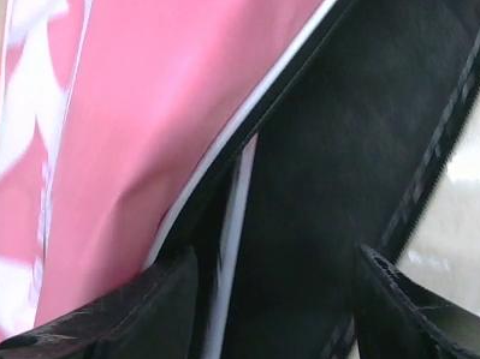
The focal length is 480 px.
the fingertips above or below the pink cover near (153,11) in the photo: below
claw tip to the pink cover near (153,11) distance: 78 mm
